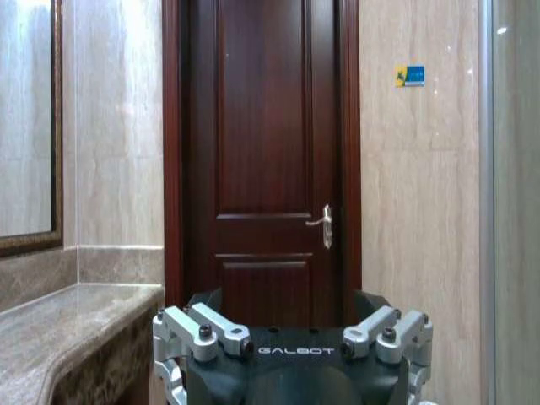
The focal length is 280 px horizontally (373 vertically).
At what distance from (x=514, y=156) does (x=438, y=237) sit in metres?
0.402

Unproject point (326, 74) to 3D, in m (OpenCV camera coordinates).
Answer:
(0.241, -0.458, 1.289)

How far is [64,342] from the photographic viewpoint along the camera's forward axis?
67.6 cm

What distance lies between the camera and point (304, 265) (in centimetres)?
127.3

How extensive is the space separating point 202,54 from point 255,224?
64.7cm

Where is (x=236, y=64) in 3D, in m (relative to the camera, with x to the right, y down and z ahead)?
(-0.179, -0.496, 1.295)

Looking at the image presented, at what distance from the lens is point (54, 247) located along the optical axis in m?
1.043

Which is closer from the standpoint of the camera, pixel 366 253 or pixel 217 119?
pixel 366 253

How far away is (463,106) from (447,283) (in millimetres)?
576

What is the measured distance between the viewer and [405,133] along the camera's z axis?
1.187 metres

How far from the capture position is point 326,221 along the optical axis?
1264mm

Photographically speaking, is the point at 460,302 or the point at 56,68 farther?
the point at 460,302

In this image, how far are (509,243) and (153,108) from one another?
1.574 m

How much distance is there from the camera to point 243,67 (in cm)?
129.6

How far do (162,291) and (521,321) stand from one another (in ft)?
4.915

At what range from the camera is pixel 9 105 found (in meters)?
1.192

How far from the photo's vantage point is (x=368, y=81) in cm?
119.5

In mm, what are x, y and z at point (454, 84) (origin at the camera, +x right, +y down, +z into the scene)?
(781, -391, 1193)

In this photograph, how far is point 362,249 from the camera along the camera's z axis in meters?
1.177

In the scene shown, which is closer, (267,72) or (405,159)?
(405,159)

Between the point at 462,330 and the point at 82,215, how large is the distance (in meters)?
1.668
